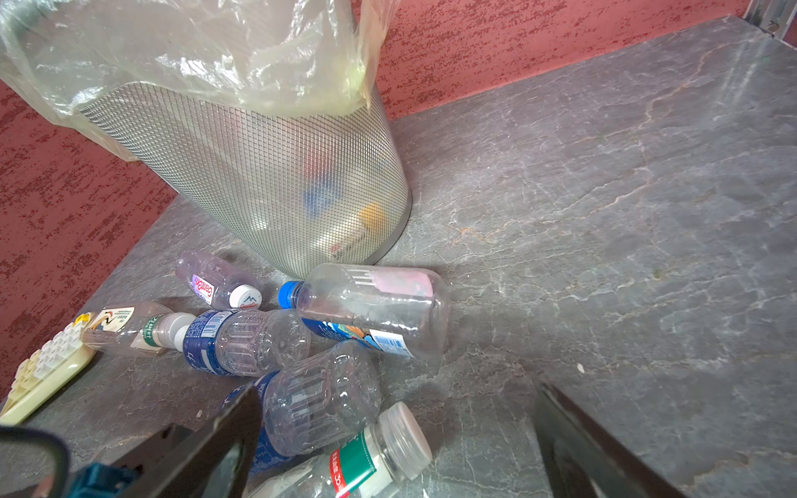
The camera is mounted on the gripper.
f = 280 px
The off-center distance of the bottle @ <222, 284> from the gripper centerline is two hundred five millimetres to the left.
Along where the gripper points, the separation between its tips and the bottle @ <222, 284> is two hundred twenty-four millimetres.
